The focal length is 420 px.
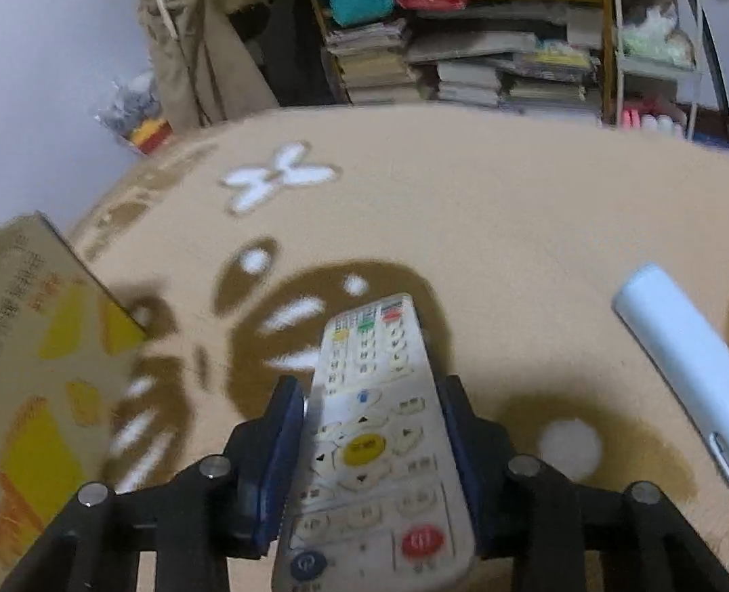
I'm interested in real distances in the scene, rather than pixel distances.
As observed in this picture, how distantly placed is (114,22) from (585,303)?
4.497 ft

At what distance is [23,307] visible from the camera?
0.478 ft

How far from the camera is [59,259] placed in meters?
0.172

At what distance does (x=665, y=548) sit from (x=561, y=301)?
150mm

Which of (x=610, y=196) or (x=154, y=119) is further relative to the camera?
(x=154, y=119)

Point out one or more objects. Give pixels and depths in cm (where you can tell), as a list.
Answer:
- white rack [654, 34]: 57.3 cm
- cluttered bookshelf [471, 0]
- white remote control [370, 440]: 9.7 cm

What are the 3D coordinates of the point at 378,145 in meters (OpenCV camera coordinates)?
(0.011, -0.119, 0.317)

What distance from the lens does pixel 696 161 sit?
225 mm

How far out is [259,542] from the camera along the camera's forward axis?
2.53 inches

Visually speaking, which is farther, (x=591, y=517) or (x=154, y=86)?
(x=154, y=86)

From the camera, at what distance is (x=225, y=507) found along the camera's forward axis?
7.0 cm

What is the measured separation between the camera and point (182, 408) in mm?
201

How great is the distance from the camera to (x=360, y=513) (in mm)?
77

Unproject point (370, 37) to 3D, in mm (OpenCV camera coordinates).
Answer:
(14, -600, 842)

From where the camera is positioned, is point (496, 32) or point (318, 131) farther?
point (496, 32)

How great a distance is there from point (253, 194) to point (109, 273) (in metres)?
0.140

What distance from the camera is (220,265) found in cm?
26.1

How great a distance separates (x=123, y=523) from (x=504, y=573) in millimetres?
127
